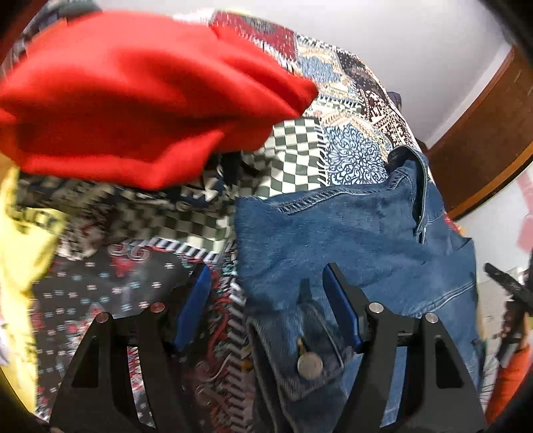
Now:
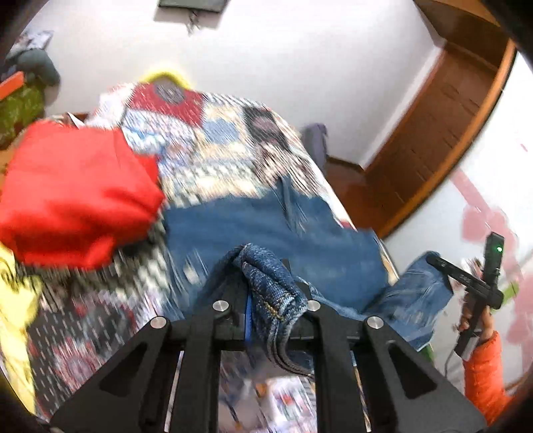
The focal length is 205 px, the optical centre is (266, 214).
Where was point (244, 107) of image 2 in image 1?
[336, 52]
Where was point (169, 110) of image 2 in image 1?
[260, 36]
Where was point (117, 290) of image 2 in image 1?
[191, 239]
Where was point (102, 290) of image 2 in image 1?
[164, 237]
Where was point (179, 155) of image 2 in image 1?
hidden
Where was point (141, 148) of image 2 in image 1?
hidden
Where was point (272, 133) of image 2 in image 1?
[371, 82]
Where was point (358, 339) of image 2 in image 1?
on the gripper
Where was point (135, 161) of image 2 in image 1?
[256, 47]
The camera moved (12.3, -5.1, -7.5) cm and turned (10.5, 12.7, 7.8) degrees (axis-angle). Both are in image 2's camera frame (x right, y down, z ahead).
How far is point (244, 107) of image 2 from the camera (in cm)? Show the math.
In image 1: (336, 52)
Lens distortion: too large to triangulate
Depth ≈ 67.7 cm
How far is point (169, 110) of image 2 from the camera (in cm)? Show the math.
In image 1: (260, 36)
Lens distortion: too large to triangulate
Depth ≈ 48.4 cm
